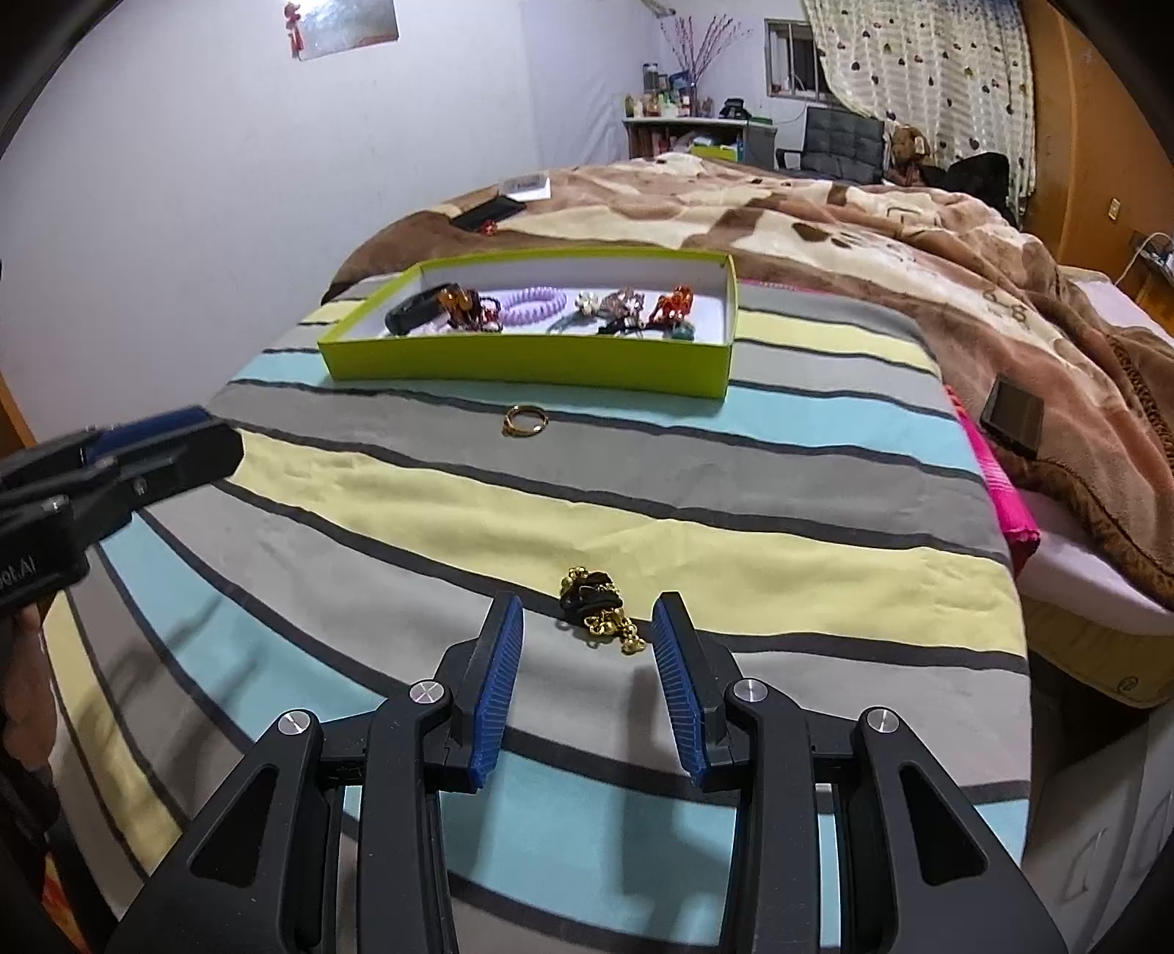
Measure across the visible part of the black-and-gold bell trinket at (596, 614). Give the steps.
True span ≈ 1.8 cm
Edges: (574, 625), (623, 601)
Apparent span = √((623 - 574)² + (625 - 601)²) = 55 px
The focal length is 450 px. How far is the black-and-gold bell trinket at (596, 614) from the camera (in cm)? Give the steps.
Distance = focal length · true span / apparent span = 450 · 1.8 / 55 = 14.7 cm
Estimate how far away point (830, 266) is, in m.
0.537
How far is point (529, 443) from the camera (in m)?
0.214
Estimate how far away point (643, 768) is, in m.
0.111
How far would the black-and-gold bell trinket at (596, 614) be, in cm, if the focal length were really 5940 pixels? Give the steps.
Distance = focal length · true span / apparent span = 5940 · 1.8 / 55 = 194.4 cm
